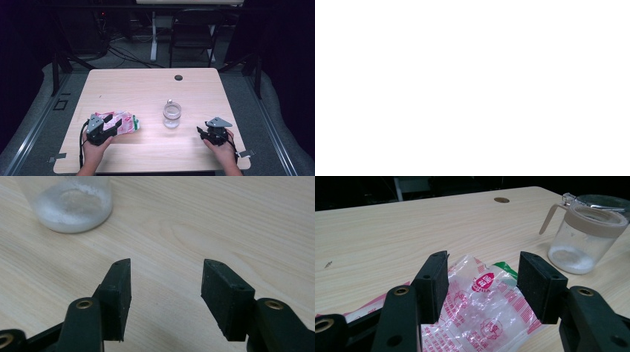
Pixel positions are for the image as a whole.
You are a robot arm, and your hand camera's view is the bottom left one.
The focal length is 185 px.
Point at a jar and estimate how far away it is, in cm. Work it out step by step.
Location: (73, 202)
Endpoints: (26, 196), (112, 196)
Size in the image = 112 - 26 = 86 px
True size: about 7.5 cm
Distance = focal length * true size / size in the image = 185 * 7.5 / 86 = 16.1 cm
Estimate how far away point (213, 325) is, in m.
0.142
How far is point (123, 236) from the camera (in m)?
0.184
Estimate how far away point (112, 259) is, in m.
0.168
